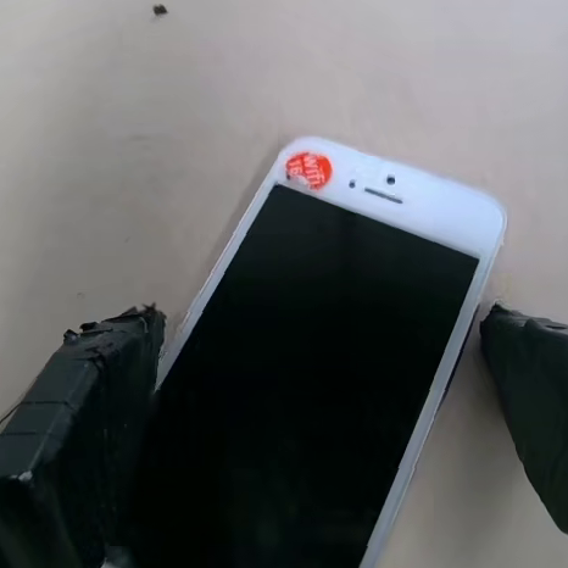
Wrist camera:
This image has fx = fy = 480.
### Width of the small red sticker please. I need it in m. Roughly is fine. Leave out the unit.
0.01

